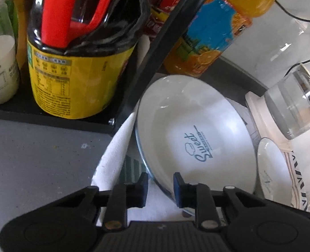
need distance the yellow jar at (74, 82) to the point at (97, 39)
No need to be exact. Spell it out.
four centimetres

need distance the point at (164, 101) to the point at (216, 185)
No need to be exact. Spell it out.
fourteen centimetres

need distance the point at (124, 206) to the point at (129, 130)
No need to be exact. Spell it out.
eight centimetres

